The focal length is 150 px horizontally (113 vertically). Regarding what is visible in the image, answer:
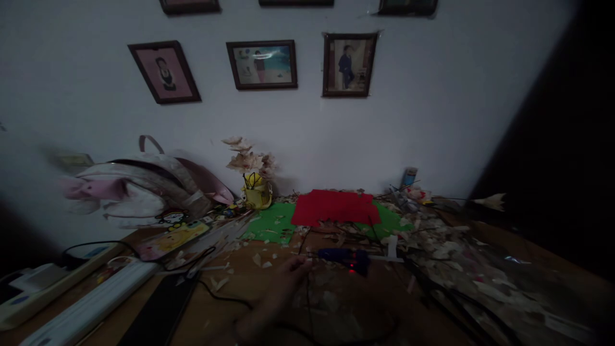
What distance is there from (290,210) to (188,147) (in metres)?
0.539

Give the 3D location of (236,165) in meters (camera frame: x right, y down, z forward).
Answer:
(-0.169, -0.019, 0.359)

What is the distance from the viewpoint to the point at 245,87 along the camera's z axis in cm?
50.0

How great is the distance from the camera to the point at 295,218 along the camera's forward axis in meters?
0.517

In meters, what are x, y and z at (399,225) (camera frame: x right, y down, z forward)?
(0.292, 0.231, 0.478)

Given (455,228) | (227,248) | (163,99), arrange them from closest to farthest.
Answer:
(227,248) → (455,228) → (163,99)

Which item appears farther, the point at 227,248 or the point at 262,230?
the point at 262,230

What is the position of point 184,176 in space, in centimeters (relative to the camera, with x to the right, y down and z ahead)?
(-41.6, 2.4, 50.9)

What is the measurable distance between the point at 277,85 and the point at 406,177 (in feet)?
2.217

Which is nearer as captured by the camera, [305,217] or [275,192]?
[305,217]

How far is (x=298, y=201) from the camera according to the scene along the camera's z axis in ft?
1.894

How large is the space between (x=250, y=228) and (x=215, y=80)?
2.149 feet

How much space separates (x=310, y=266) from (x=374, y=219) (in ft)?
1.017

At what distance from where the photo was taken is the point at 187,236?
440mm

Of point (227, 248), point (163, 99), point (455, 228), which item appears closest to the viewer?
point (227, 248)

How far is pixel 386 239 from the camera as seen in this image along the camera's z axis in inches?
16.15

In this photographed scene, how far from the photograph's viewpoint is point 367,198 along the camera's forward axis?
0.600 m

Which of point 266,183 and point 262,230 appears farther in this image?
point 266,183

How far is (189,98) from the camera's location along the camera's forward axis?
519 mm

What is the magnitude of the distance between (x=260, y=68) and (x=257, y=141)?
30.9cm

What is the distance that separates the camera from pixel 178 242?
0.421 meters

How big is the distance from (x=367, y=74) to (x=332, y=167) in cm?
43.1

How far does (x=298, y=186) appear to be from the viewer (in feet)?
2.249
